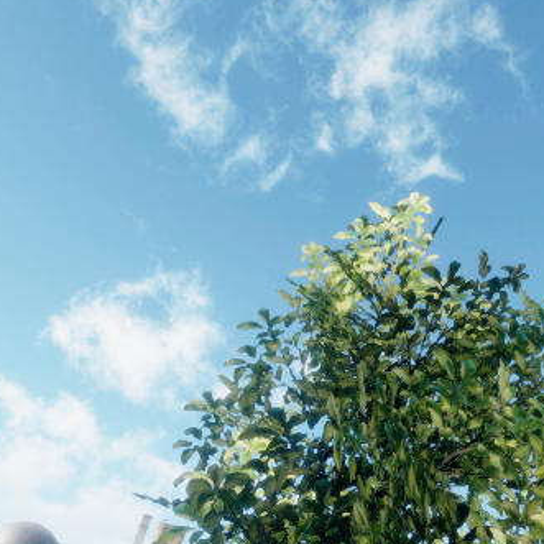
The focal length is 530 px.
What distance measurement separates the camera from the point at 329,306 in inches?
141

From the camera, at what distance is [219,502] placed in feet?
10.5

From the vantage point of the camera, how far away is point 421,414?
3.65 m

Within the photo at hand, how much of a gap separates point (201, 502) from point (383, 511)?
0.74 meters

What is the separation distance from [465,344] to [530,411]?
0.70 m

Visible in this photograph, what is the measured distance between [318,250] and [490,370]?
2.05m

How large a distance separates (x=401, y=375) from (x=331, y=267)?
1526 mm

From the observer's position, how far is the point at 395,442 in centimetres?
189

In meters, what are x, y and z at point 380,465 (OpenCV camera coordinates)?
(0.37, 0.65, 1.66)

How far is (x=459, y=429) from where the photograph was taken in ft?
12.9

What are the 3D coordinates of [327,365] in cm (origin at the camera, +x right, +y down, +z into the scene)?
(41, 69, 371)

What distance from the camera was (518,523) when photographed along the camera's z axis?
2287 mm

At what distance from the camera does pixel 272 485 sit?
2.02 metres

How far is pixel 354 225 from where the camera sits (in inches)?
192

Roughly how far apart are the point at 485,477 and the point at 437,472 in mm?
1812

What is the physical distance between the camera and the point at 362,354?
3.98 metres

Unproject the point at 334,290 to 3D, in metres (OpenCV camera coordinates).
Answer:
(0.42, 0.15, 3.55)
